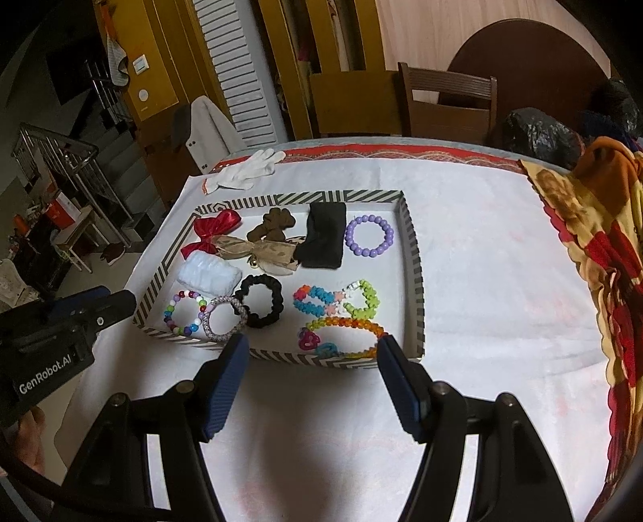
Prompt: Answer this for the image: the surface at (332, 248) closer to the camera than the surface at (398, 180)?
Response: Yes

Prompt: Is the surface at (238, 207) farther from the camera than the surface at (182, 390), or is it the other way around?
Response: The more distant is the surface at (238, 207).

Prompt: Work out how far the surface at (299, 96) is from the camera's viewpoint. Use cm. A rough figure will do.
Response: That's 83 cm.

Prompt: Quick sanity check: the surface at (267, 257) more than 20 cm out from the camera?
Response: Yes

